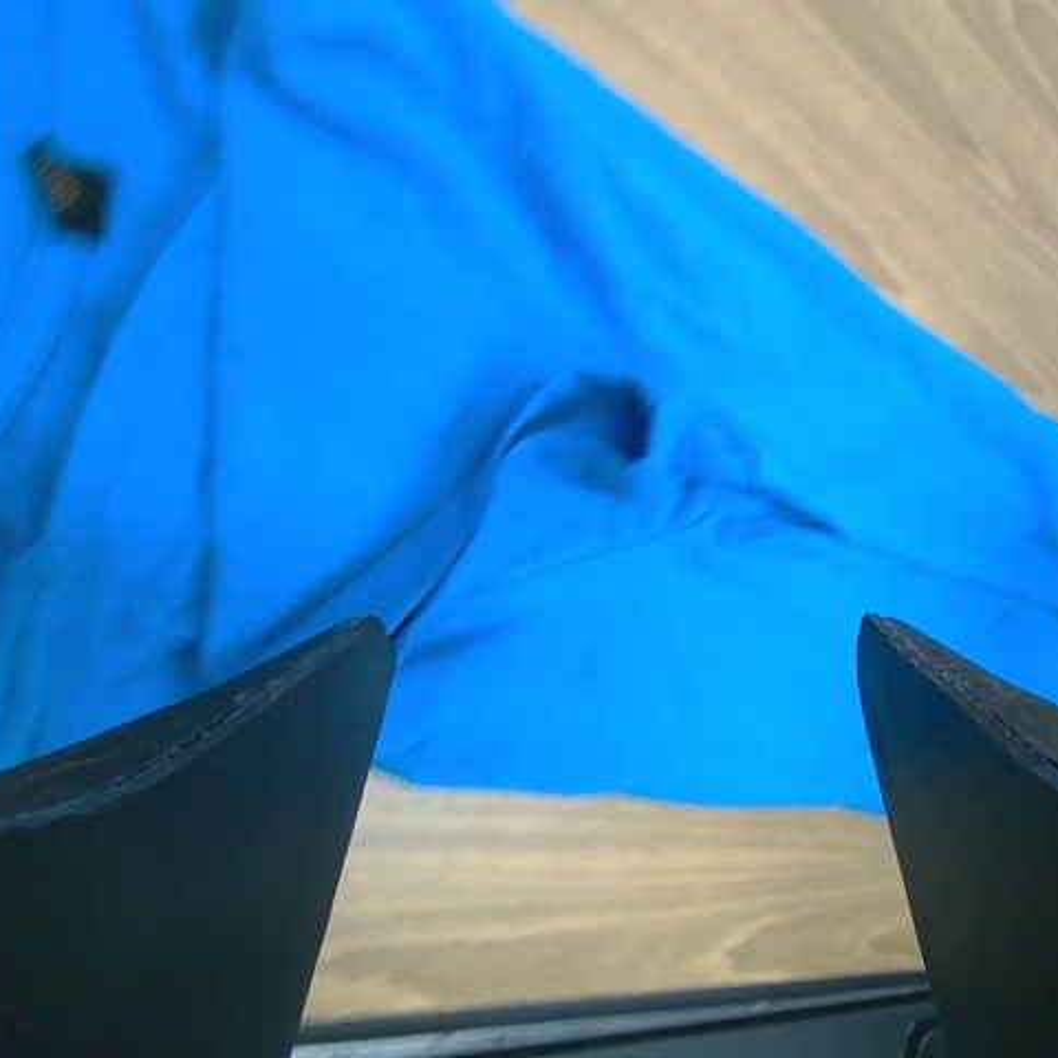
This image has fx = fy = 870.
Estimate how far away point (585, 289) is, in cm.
26.8
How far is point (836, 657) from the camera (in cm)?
37.7
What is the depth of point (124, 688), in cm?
21.0
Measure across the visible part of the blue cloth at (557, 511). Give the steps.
Actual size ~ 23.0 cm
Edge pixels: (549, 790), (570, 62)
Apparent size = sqrt((570 - 549)**2 + (790 - 62)**2) = 728 px
